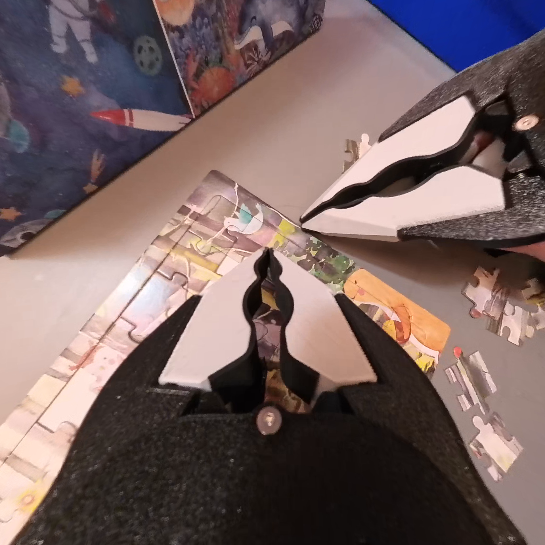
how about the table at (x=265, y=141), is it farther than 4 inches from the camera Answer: Yes
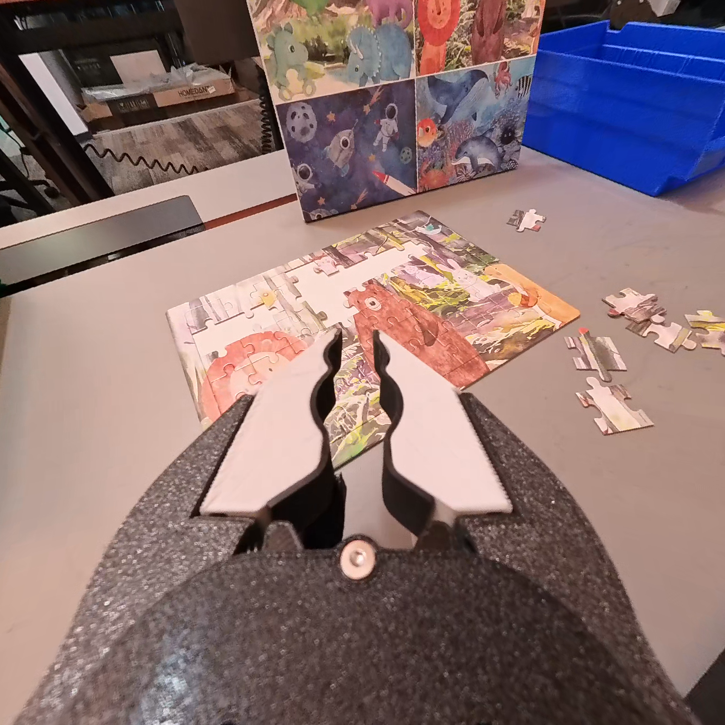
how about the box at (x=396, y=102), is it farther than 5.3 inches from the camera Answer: Yes
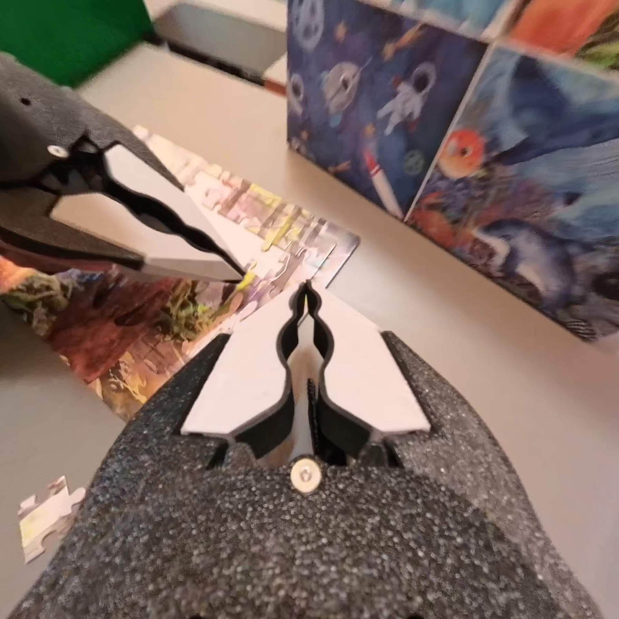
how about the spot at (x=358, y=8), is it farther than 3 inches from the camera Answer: Yes
